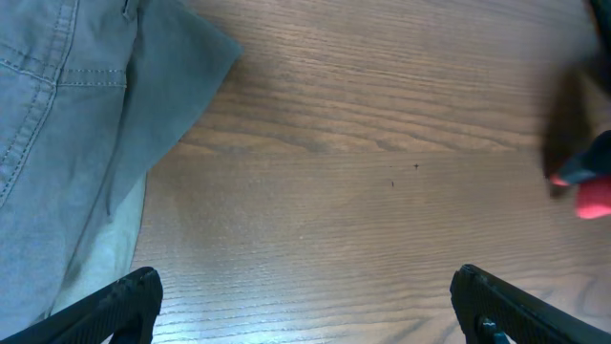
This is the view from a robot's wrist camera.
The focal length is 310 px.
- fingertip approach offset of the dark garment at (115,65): 0.134 m.
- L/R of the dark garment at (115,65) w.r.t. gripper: Left.
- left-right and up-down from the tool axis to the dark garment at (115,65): 0.121 m left; 0.047 m up.
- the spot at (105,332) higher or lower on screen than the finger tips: Lower.
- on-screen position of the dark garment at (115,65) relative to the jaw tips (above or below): Above.
